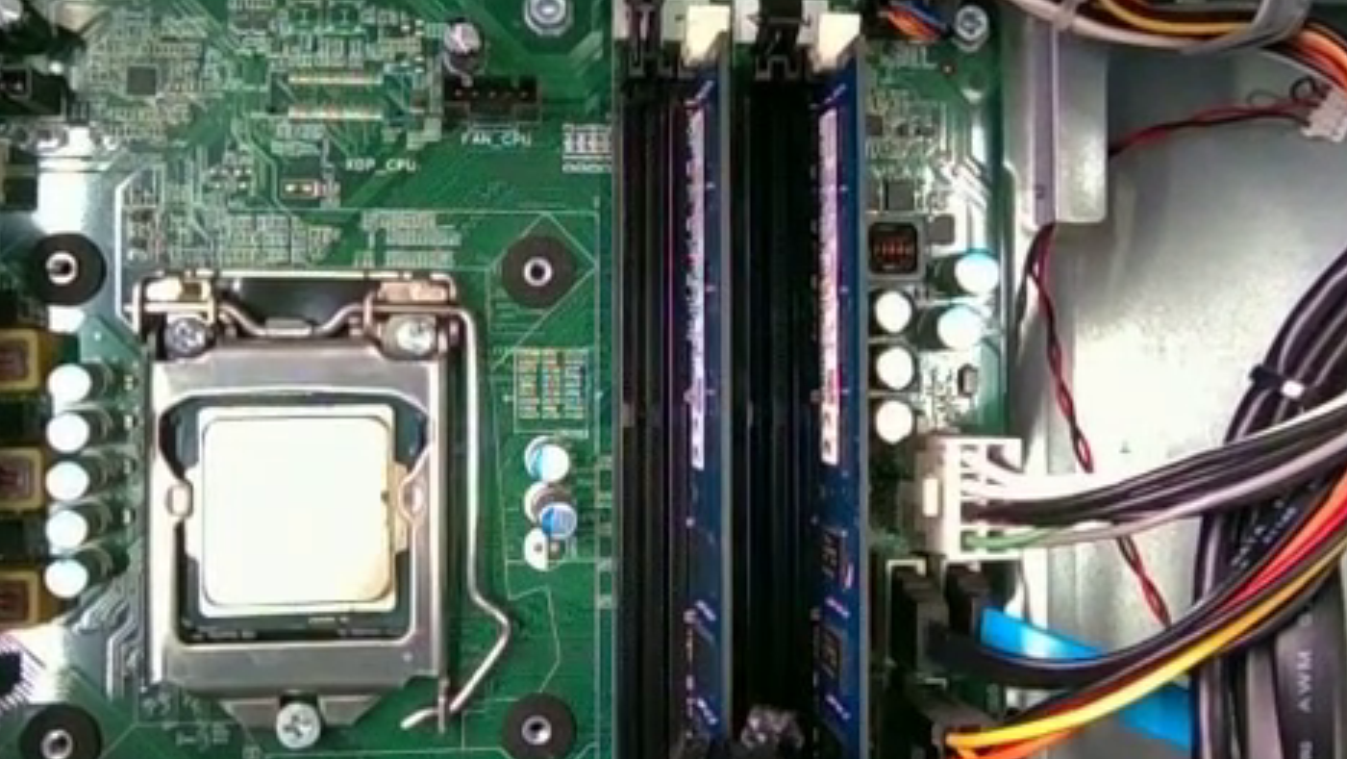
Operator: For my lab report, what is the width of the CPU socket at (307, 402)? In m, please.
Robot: 0.050 m or so.
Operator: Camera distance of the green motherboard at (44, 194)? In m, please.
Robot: Around 0.181 m.
